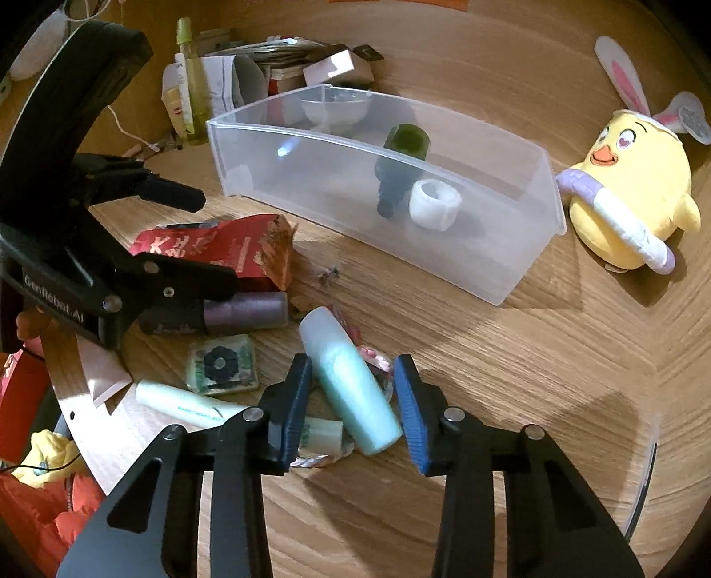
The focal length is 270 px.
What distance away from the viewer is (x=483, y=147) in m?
0.218

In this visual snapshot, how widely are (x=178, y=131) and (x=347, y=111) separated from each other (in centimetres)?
28.8

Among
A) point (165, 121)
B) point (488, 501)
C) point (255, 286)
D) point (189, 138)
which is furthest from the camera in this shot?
point (165, 121)

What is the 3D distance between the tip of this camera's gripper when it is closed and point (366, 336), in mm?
25

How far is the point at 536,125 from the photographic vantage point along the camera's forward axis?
24.1cm

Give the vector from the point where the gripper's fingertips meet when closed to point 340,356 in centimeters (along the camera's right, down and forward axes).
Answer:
(-0.5, -1.1, -1.6)

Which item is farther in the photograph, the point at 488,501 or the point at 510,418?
the point at 510,418

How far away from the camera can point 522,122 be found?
0.819 feet

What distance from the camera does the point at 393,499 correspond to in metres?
0.096

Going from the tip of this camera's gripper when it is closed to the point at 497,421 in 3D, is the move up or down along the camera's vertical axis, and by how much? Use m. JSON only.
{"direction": "down", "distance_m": 0.029}

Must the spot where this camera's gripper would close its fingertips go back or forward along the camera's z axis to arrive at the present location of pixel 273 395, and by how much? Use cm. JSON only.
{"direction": "back", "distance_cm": 4.3}

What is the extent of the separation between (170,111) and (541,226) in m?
0.498

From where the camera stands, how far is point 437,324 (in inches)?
6.07

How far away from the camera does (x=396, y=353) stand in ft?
0.466

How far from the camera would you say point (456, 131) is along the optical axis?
0.725 ft

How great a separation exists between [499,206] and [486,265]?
4.2cm

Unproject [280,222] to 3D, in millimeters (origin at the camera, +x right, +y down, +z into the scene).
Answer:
(-45, -47, 166)

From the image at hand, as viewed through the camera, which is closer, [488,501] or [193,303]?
[488,501]

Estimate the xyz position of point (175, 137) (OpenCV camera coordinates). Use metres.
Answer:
(-0.298, -0.268, 0.337)

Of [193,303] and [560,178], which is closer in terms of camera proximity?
[193,303]

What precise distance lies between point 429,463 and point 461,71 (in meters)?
0.400

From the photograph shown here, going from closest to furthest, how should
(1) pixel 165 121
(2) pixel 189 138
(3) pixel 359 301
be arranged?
(3) pixel 359 301 → (2) pixel 189 138 → (1) pixel 165 121

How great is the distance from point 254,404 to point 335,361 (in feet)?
0.159

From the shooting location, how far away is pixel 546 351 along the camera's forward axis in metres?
0.143

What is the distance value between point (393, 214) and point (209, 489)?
0.587ft

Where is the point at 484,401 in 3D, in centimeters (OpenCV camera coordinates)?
(7.0, 5.6, 12.5)

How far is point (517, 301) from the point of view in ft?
0.547
